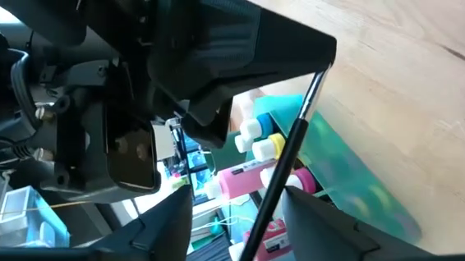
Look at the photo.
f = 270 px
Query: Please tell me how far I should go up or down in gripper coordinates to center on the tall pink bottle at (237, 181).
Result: 13.3cm down
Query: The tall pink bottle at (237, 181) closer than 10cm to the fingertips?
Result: no
